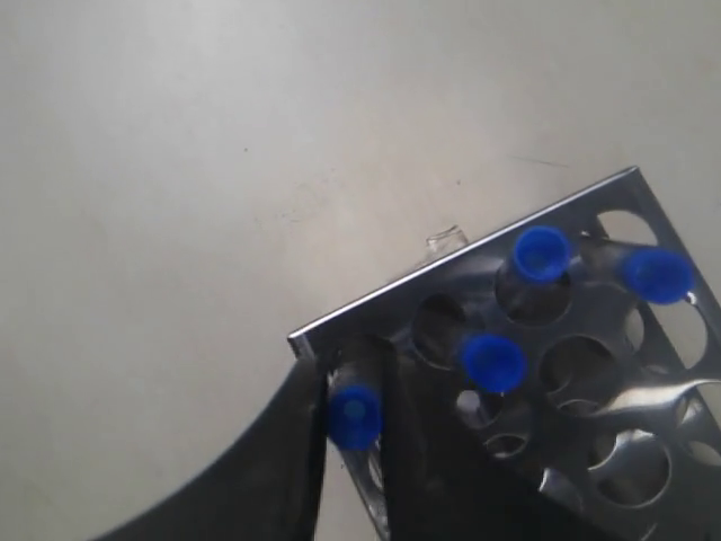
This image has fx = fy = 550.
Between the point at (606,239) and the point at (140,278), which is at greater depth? point at (140,278)
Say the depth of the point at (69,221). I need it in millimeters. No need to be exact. 255
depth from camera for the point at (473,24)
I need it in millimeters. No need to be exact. 258
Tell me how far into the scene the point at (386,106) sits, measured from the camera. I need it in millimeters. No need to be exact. 254
